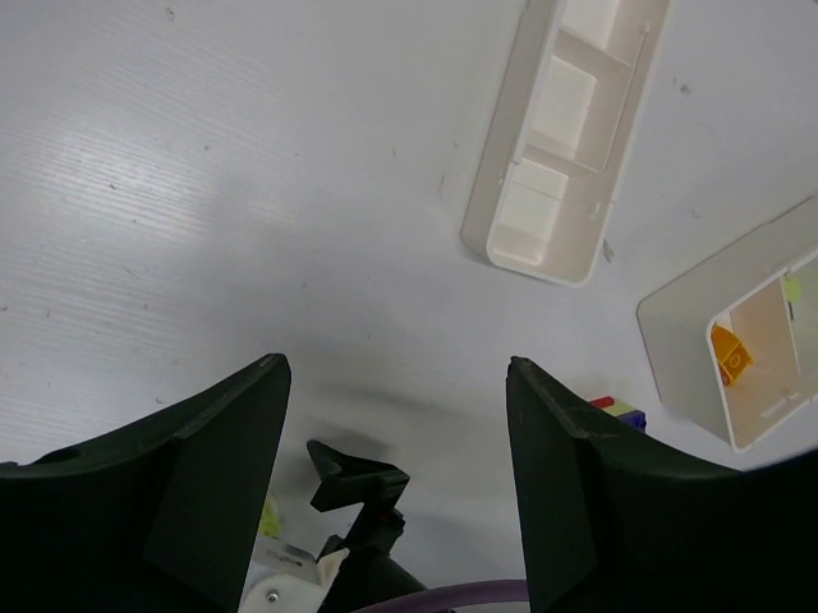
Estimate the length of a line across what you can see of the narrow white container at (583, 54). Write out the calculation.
Real size ≈ 10.6 cm
Opposite edges: (496, 109), (628, 146)
Size in pixels = √((628 − 496)² + (146 − 109)²) = 137 px
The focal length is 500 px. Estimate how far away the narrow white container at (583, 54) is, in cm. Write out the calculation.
Distance = focal length × real size / size in pixels = 500 × 10.6 / 137 = 38.7 cm
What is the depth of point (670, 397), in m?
0.508
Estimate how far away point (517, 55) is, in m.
0.387
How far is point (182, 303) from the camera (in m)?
0.351
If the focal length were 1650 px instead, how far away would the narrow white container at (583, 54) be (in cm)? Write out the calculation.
Distance = focal length × real size / size in pixels = 1650 × 10.6 / 137 = 127.7 cm
